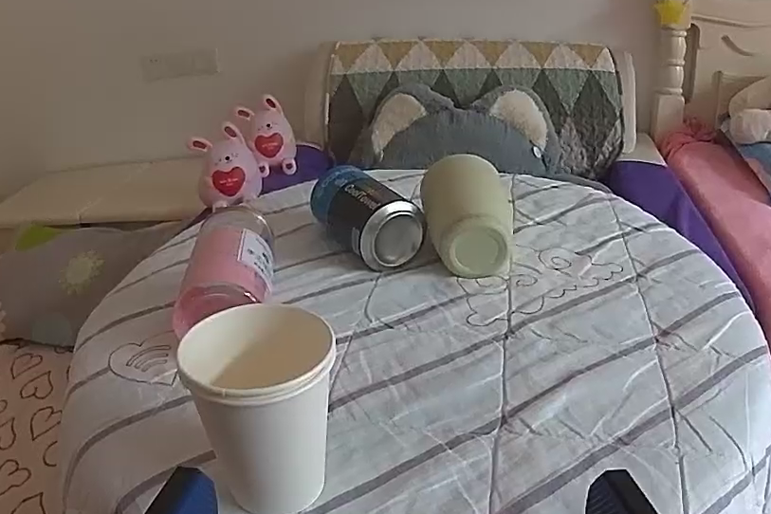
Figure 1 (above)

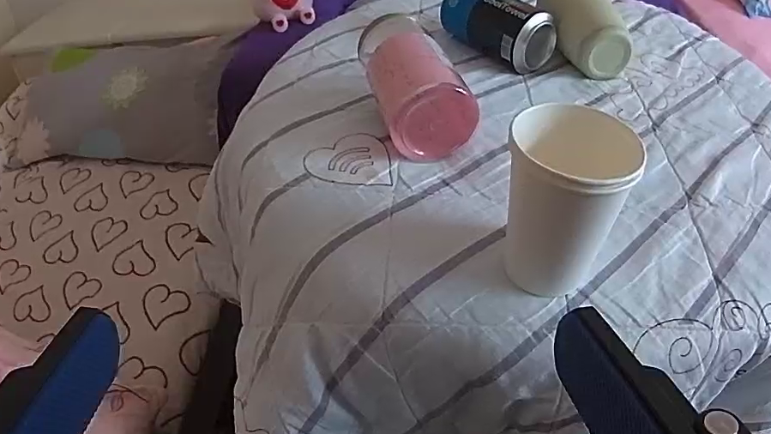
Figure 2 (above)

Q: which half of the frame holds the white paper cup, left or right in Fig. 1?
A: Left
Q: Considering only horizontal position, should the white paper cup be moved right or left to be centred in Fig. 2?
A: Left
